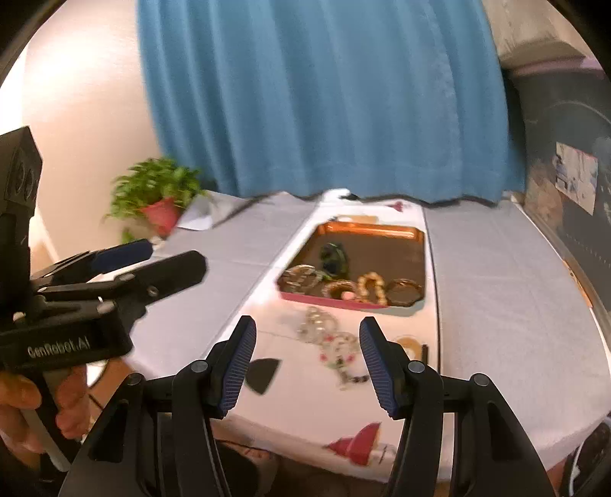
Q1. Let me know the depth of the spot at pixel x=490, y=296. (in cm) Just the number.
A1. 29.2

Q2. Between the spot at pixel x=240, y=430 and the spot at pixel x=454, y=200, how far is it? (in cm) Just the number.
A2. 76.3

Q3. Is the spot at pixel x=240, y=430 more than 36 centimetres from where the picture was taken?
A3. No

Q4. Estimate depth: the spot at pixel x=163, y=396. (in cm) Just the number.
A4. 6.2

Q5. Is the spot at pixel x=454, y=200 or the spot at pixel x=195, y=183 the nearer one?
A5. spot at pixel x=454, y=200

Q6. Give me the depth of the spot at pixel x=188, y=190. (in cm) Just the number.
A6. 69.0

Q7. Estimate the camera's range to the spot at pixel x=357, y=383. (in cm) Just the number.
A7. 24.2

